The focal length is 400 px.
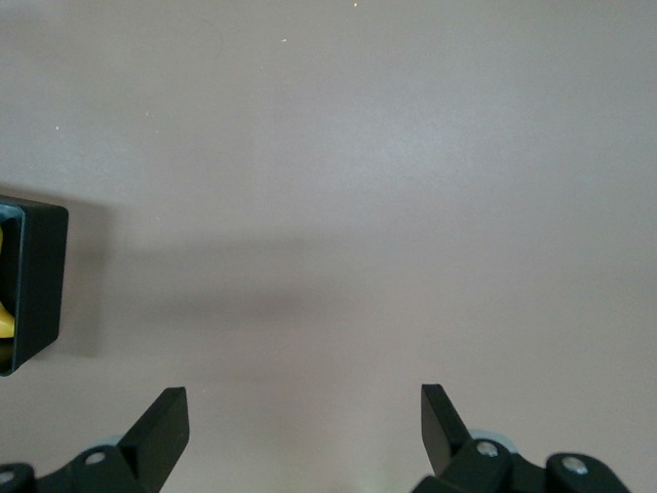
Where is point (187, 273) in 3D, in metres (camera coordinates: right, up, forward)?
(-0.228, -0.041, 0.629)

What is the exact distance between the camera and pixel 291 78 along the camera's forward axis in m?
0.580

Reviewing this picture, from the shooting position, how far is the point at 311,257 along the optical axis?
62.0 cm

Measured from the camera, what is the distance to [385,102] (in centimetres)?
58.3

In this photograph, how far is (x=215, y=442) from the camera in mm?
671

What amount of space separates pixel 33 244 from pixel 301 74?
17.34 inches

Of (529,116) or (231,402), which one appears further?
(231,402)

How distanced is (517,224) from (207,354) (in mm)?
533

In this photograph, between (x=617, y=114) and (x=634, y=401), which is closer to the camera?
(x=617, y=114)

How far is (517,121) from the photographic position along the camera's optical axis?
583mm

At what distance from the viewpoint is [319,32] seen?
0.570 m

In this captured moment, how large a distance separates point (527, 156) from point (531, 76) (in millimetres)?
114

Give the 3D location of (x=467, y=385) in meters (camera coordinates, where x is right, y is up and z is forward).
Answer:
(0.223, -0.225, 0.647)

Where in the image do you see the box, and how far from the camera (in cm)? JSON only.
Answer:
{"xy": [31, 277], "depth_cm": 54.4}

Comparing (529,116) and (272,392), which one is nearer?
(529,116)

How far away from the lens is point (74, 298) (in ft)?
2.096

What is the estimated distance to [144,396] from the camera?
66.2cm

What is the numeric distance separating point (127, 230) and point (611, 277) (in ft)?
2.495
